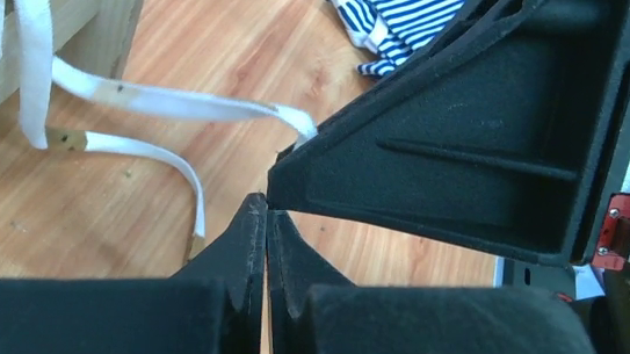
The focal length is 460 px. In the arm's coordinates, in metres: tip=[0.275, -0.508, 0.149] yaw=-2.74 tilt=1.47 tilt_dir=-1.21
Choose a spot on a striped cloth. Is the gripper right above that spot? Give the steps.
Striped cloth: pixel (393, 9)
Spot straight below the gripper: (265, 209)
Gap right in the picture ~ 0.159 m
Gap up in the picture ~ 0.283 m
Picture right, in the arm's axes = (cos(yaw), sin(yaw)) = (cos(-2.74), sin(-2.74)) = (-0.920, -0.391)
Picture up, in the arm's axes = (-sin(yaw), cos(yaw)) = (0.391, -0.920)
Move = gap right * picture right + gap up * picture up = 0.159 * (-0.920, -0.391) + 0.283 * (0.391, -0.920) = (-0.036, -0.323) m
Goal = tip + move = (0.275, -0.508) + (-0.036, -0.323) = (0.239, -0.831) m
Distance to move = sqrt((-0.036)**2 + (-0.323)**2) = 0.325 m
Lined up (within 0.02 m)? 0.325 >= 0.02, so no
